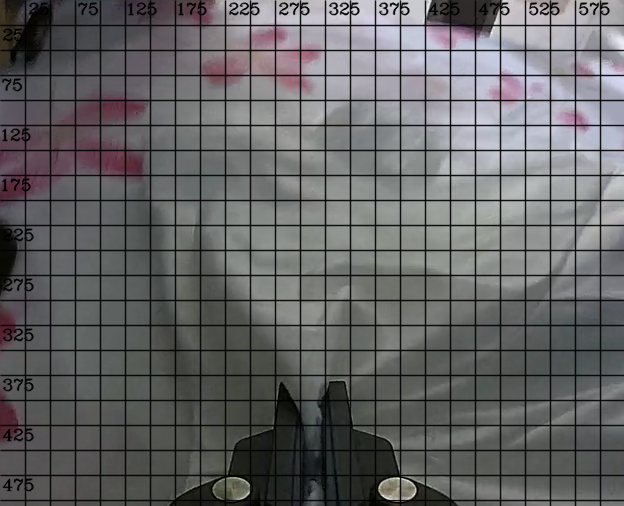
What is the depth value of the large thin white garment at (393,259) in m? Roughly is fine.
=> 0.19 meters.
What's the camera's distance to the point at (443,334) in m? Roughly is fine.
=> 0.16 meters.
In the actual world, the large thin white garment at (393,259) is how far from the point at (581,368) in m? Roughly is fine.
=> 0.08 meters.
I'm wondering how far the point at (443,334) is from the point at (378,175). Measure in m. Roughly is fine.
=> 0.11 meters.
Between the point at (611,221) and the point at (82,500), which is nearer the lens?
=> The point at (82,500).
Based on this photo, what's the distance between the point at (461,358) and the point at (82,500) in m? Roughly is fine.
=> 0.13 meters.
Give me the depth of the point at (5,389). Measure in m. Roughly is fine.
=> 0.14 meters.
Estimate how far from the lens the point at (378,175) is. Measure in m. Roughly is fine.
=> 0.25 meters.
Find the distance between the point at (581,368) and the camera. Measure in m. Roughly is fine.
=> 0.15 meters.
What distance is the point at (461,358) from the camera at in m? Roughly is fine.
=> 0.15 meters.
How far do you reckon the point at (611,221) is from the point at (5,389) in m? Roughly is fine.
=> 0.25 meters.
